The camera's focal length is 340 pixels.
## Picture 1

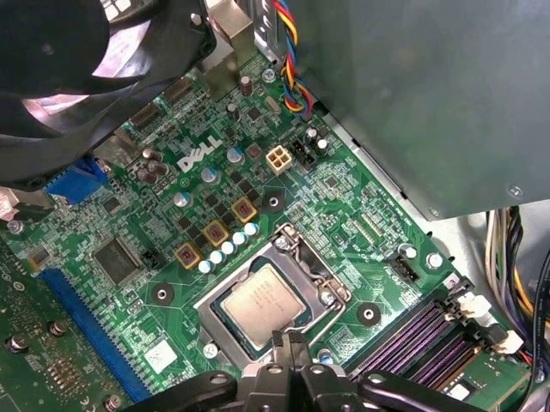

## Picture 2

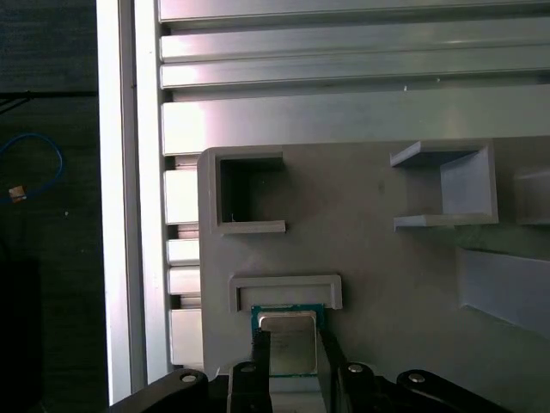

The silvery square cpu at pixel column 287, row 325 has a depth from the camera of 17.2 centimeters.
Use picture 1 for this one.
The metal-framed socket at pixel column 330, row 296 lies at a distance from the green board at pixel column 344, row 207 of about 4.7 centimeters.
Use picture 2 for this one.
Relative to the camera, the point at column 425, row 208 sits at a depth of 18.7 centimeters.
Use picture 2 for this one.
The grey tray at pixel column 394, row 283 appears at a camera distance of 18.7 centimeters.
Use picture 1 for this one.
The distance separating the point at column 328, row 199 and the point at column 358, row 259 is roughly 3.5 centimeters.
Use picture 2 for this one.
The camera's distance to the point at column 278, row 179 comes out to 19.0 centimeters.
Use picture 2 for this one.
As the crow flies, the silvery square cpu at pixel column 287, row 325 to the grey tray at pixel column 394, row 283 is 6.5 centimeters.
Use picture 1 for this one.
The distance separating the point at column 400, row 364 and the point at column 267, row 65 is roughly 17.2 centimeters.
